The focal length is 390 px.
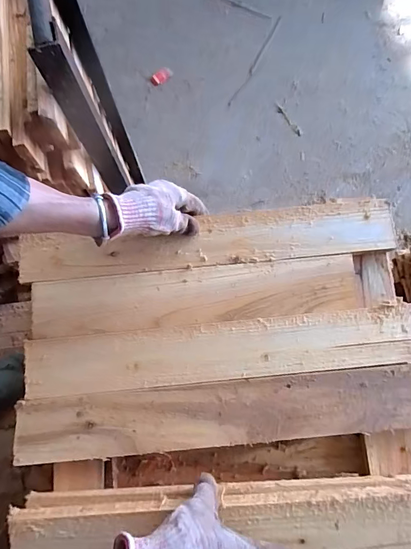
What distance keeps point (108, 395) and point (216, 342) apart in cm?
14.7

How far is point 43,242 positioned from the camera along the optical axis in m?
0.52

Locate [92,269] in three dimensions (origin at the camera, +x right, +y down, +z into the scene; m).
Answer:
(-0.149, -0.007, 0.509)

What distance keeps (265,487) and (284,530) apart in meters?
0.05

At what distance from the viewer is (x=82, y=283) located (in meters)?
0.51

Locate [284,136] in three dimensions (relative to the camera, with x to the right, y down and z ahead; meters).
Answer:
(0.446, -0.770, 2.169)

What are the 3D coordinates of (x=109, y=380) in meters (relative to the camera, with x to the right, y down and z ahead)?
(-0.117, 0.130, 0.475)

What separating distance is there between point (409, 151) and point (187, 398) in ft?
7.09

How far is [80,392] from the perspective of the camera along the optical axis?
472mm

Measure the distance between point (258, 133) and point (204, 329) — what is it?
192.6cm

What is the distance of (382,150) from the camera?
2.12 m

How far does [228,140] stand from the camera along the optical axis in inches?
87.70

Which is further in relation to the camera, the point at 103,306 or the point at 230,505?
the point at 103,306

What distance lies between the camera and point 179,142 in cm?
226.2

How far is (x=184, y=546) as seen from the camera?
1.161ft

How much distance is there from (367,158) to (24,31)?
1.85 m

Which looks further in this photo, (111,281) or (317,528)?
(111,281)

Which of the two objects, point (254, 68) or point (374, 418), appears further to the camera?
point (254, 68)

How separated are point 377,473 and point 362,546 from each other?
0.08 meters

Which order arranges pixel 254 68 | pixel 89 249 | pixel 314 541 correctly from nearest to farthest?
pixel 314 541 < pixel 89 249 < pixel 254 68

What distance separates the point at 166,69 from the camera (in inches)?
86.90

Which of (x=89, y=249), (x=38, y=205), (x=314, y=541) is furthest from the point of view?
(x=89, y=249)

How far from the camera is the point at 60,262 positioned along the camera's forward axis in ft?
1.68
